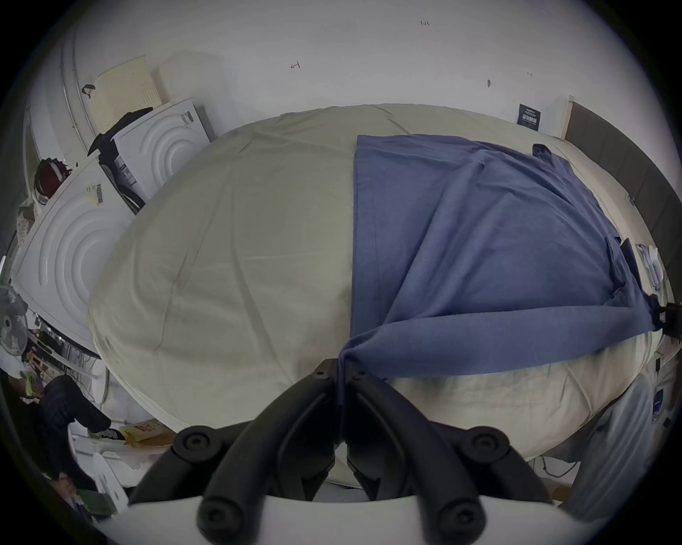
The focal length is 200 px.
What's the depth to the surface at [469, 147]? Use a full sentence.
The distance between the lens and the surface at [469, 147] is 297 millimetres.

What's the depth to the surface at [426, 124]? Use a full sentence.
The distance between the lens and the surface at [426, 124] is 431 millimetres.

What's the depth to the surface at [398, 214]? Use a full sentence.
The distance between the lens and the surface at [398, 214] is 222 millimetres.

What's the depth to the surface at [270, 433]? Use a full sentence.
The distance between the lens and the surface at [270, 433] is 47 millimetres.

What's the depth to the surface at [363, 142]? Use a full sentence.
The distance between the lens and the surface at [363, 142] is 335 millimetres.

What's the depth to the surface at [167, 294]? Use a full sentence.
The distance between the lens and the surface at [167, 294] is 209 millimetres.

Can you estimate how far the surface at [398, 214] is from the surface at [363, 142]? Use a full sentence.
The real-world distance between the surface at [363, 142] and the surface at [398, 214] is approximately 216 millimetres.

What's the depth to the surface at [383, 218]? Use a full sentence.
The z-distance from the camera to the surface at [383, 218] is 222 millimetres.

